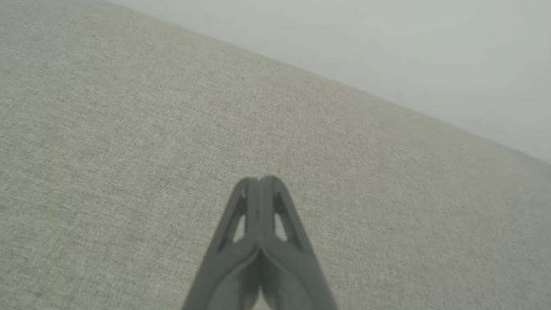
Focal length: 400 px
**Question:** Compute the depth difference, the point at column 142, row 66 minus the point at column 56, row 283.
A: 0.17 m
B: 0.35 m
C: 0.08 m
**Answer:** A: 0.17 m

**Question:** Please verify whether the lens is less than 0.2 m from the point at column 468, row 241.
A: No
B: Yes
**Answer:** A: No

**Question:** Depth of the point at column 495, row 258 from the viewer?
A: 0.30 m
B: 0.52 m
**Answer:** A: 0.30 m

